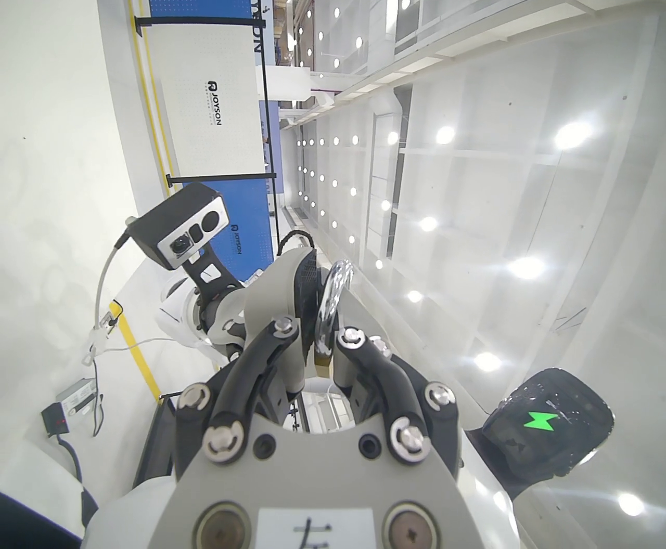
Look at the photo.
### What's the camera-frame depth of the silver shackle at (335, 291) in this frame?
0.4 ft

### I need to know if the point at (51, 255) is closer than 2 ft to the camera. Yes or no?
yes

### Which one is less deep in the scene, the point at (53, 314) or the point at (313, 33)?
the point at (53, 314)

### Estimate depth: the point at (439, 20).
11.5 ft

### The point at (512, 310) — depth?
13.3 ft

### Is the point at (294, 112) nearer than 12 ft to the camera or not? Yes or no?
no

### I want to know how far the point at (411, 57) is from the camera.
13.1 ft

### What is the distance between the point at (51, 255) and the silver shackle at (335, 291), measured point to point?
1.3 ft

